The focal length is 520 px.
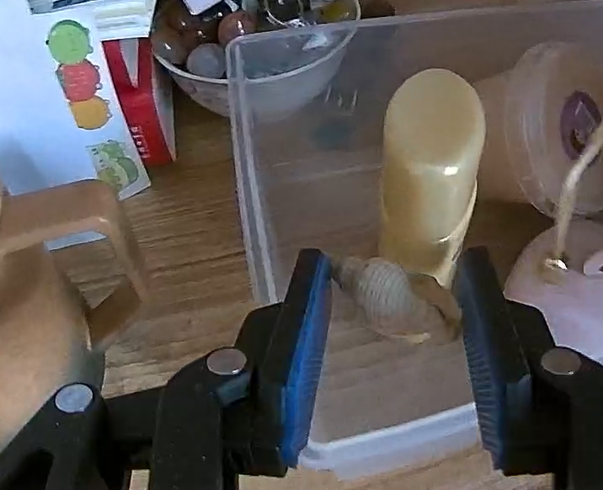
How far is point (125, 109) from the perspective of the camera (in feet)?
0.686

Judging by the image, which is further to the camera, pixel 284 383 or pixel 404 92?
pixel 404 92

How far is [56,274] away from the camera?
6.62 inches

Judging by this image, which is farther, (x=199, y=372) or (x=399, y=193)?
(x=399, y=193)

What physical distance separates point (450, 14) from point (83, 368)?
205 millimetres

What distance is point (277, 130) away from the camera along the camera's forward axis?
0.246 meters

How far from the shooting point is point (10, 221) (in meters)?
0.130

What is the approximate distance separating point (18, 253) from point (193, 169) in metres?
0.134

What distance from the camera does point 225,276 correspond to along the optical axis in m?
0.225

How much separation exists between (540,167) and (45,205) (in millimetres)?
157

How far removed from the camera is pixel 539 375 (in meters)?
0.076

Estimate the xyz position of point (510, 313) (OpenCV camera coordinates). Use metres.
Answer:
(0.039, 0.014, 0.092)

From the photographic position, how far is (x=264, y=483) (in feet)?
0.570

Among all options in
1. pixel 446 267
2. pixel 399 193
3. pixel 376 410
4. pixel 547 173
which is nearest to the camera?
pixel 399 193

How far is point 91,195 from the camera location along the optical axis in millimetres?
136

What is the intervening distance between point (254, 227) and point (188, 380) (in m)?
0.068

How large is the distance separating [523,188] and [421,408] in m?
0.090

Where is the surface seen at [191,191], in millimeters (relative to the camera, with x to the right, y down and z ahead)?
(-55, -25, 252)

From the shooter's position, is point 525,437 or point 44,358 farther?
point 44,358

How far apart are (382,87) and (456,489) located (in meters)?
0.176

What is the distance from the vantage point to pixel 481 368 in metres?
0.086

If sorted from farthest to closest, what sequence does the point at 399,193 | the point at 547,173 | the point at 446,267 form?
the point at 547,173 > the point at 446,267 > the point at 399,193

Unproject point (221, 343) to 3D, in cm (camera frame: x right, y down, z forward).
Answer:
(-3.3, 4.0, 20.6)
